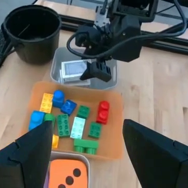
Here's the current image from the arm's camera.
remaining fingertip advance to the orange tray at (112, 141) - 12.1 inches.
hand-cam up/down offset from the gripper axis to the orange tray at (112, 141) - 8.9 inches down.
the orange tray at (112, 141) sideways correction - 4.1 inches to the right.
